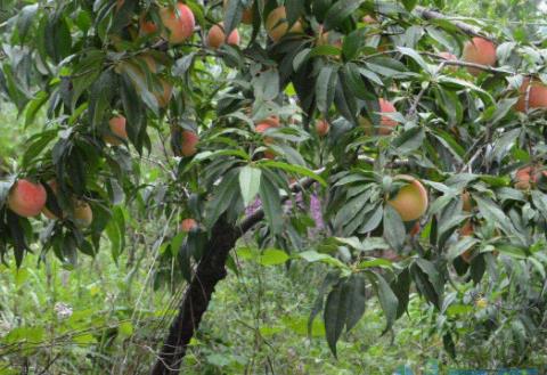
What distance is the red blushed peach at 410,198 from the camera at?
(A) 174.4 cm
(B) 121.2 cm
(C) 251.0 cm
A
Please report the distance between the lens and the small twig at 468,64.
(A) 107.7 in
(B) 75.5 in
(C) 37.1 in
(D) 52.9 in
B
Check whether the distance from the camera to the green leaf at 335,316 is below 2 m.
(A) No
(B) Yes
B
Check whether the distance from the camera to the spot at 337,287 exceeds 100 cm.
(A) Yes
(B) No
A
